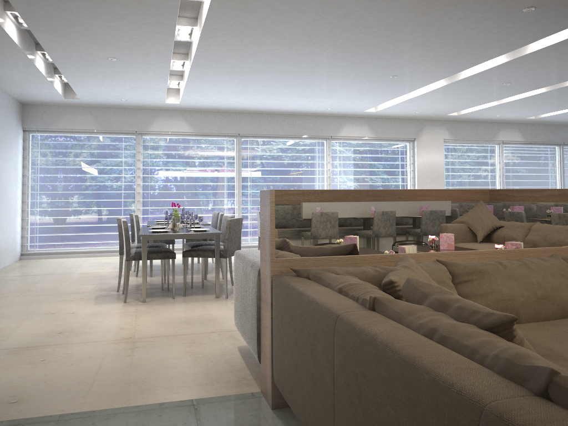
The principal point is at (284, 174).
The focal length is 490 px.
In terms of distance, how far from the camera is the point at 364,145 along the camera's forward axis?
380 inches

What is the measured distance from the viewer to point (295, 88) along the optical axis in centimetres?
693

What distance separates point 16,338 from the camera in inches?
135

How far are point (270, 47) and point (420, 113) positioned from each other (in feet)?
16.0

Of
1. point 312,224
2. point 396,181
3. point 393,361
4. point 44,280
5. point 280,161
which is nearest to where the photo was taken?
point 393,361

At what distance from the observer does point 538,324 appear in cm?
218

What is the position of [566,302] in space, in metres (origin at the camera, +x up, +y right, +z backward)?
(-0.59, 1.30, -2.26)

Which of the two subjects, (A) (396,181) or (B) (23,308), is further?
(A) (396,181)

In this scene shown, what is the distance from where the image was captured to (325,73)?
6097mm

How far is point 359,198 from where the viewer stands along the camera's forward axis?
2.41m

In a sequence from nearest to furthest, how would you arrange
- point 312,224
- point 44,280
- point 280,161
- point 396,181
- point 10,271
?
1. point 312,224
2. point 44,280
3. point 10,271
4. point 280,161
5. point 396,181

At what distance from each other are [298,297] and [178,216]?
3575 millimetres

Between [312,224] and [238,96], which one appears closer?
[312,224]

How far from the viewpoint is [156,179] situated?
858 cm

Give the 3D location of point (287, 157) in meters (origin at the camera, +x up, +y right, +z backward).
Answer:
(0.31, 0.07, -9.22)

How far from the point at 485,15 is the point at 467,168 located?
653cm

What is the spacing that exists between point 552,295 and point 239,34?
11.3ft

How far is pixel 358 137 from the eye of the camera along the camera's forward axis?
948cm

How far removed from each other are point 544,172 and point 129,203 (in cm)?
869

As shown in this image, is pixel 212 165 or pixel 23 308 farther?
pixel 212 165

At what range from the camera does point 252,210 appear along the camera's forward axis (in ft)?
29.5

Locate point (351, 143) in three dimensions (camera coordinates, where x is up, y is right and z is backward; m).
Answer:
(0.60, 1.33, -9.58)

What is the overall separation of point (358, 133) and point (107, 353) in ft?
23.3
